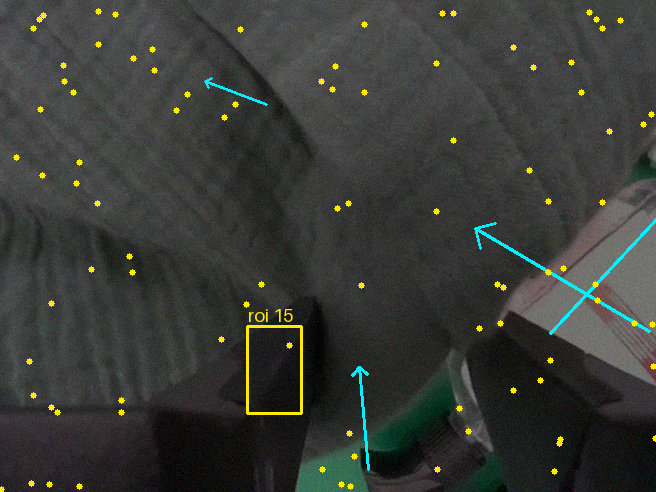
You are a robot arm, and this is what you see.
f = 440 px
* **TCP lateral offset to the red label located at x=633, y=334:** 122mm right
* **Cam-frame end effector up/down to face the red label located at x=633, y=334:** down
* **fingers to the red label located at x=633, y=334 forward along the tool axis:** 83mm
